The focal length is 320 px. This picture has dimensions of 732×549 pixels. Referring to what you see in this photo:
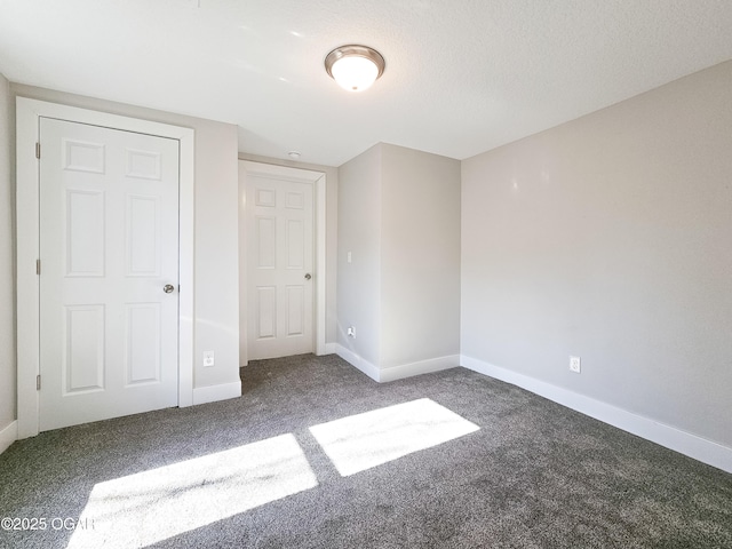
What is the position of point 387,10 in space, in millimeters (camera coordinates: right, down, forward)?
(97, -1212, 1456)

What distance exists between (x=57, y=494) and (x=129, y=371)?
0.94m

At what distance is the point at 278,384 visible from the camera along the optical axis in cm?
298

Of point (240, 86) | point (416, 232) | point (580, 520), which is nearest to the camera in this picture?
point (580, 520)

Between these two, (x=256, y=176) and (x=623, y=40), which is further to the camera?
(x=256, y=176)

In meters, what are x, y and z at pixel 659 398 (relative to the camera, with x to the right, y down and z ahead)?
(1.90, 0.81, 2.05)

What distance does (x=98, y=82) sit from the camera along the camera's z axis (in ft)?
6.78

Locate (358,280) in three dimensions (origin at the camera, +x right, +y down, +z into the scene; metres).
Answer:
(-0.08, 0.07, 3.46)

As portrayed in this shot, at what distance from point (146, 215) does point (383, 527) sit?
2542 mm

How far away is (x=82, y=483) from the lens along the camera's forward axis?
163 centimetres

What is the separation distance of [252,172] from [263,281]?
4.10 feet

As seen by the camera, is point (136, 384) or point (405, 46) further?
point (136, 384)

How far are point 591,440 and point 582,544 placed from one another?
97cm

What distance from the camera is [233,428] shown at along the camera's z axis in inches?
86.6

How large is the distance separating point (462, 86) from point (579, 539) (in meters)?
2.46

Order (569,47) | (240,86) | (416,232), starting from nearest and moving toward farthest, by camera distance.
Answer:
1. (569,47)
2. (240,86)
3. (416,232)

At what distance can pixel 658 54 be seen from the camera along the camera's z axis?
1.72 metres

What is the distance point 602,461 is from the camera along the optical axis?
184 cm

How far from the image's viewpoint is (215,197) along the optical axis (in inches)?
103

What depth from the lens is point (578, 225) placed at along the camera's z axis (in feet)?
8.19

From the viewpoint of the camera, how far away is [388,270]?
3.10m

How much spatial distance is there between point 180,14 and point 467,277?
3.11 metres

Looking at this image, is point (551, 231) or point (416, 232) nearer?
point (551, 231)
